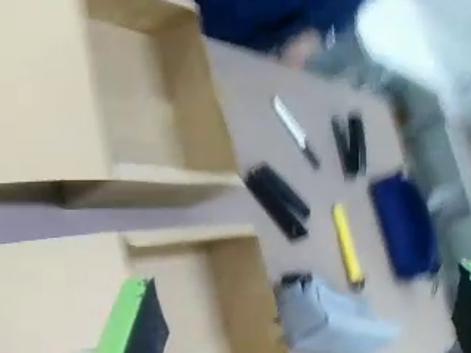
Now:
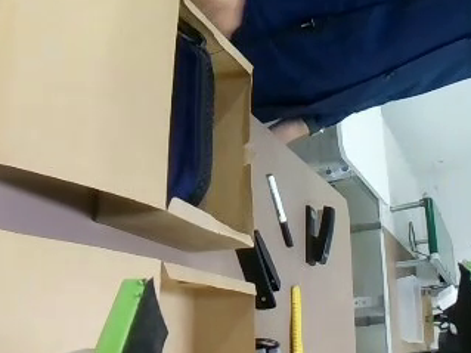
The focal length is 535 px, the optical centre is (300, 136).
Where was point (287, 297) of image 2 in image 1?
[326, 219]
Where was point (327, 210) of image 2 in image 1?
[352, 119]
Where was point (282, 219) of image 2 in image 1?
[301, 141]
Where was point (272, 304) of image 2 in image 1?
[303, 232]
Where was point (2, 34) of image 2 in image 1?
out of view
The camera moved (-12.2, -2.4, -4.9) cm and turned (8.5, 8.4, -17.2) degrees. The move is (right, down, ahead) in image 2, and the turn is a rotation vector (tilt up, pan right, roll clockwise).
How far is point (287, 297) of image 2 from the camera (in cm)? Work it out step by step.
In image 1: (326, 219)
Lens distortion: too large to triangulate
Depth ≈ 87.7 cm
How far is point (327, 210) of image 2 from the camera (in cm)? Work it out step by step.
In image 1: (352, 119)
Lens distortion: small
With the camera's turn undone = (352, 119) rotated by (-8.5, -8.4, 17.2) degrees = (265, 202)
Disparity in x = 265 - 327 = -62 px
Pixels from centre = 265 - 300 = -35 px
Depth = (focal length × move right - pixels from centre × move ahead) / disparity = (535 × (-12.2) - (-35) × (-4.9)) / (-62) = (-6527 - 171.5) / (-62) = -6698.5 / (-62) = 108.0 cm
